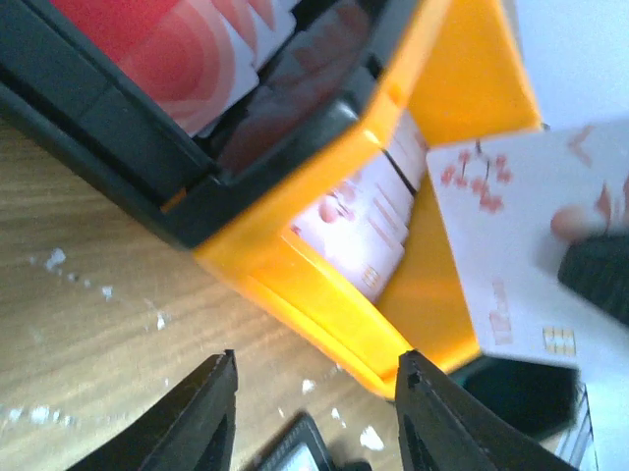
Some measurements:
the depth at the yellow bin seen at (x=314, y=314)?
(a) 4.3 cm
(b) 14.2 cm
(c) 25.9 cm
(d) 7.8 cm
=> b
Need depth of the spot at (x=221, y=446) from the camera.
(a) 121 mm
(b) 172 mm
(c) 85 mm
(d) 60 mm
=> c
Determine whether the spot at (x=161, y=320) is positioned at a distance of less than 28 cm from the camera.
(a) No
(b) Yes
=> b
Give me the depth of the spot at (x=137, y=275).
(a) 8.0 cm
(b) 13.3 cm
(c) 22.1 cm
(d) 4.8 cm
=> b
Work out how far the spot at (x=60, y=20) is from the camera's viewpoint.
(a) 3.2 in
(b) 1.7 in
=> a
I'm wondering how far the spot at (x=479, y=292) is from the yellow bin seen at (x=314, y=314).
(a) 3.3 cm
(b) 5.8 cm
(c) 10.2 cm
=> b
